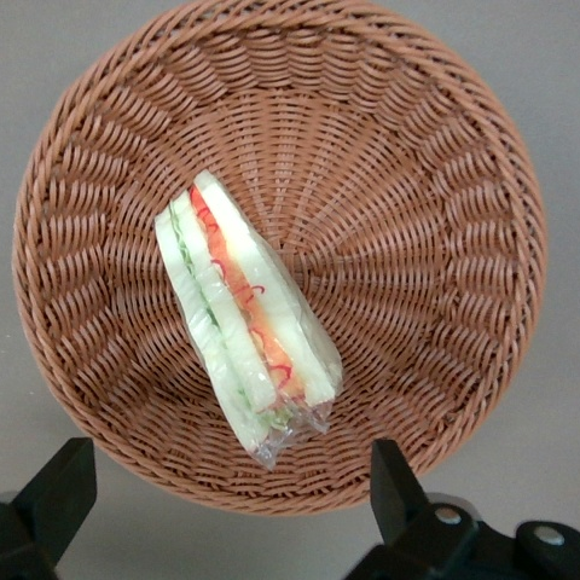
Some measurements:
Vertically, in the tool's frame, how far is it from the tool tip's line to the triangular white-bread sandwich seen at (314, 357)? Use millimetres.
Answer: To line the gripper up with the triangular white-bread sandwich seen at (314, 357) in its own frame, it must move 19mm up.
How big is the sideways gap from the hand to the round reddish-brown wicker basket seen at (366, 151), and which way? Use millimetres.
Answer: The off-center distance of the round reddish-brown wicker basket seen at (366, 151) from the gripper centerline is 70mm to the right.
Would moving the gripper 60mm in its pointing direction leave it still before the round reddish-brown wicker basket seen at (366, 151)?
Answer: yes
left/right distance from the fingertips to the triangular white-bread sandwich seen at (314, 357)
Use millimetres.
Answer: The left-right offset of the triangular white-bread sandwich seen at (314, 357) with respect to the end effector is 31mm to the right.
How much up-down offset separates the round reddish-brown wicker basket seen at (366, 151) from the TCP's approach line in the tool frame? Use millimetres.
Answer: In end-effector coordinates, the vertical delta from the gripper's pointing axis to the round reddish-brown wicker basket seen at (366, 151) is 118mm up.
